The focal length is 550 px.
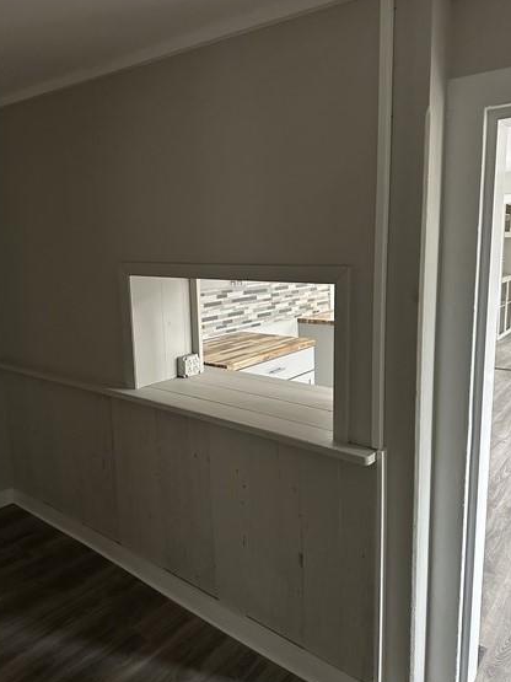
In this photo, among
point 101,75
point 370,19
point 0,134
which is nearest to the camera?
point 370,19

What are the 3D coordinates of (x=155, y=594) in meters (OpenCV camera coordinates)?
(-0.43, 1.09, 2.36)

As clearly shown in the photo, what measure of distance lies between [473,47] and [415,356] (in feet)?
2.71

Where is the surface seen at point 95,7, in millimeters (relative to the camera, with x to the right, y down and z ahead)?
(-471, -978, 1605)

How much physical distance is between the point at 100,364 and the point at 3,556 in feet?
3.70

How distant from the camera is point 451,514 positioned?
167 cm

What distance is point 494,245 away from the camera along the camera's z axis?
1.54 m

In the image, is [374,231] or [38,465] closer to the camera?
[374,231]

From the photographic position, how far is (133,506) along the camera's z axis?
2.43 m

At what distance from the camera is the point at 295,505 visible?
6.02 ft

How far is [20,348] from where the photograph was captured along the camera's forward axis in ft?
9.54

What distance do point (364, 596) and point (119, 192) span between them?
171 cm

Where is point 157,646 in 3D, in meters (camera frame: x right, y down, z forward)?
(-0.37, 1.15, 2.08)

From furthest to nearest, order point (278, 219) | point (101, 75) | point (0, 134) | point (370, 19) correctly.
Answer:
1. point (0, 134)
2. point (101, 75)
3. point (278, 219)
4. point (370, 19)

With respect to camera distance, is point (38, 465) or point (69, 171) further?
point (38, 465)

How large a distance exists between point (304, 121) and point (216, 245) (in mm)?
503

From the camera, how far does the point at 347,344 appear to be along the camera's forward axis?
1626 millimetres

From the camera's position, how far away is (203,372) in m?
2.48

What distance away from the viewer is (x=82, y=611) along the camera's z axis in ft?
7.52

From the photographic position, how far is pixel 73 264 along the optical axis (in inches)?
96.8

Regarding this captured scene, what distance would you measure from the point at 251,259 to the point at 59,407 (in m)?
1.45

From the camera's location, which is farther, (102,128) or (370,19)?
(102,128)

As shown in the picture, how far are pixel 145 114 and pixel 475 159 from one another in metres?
1.20
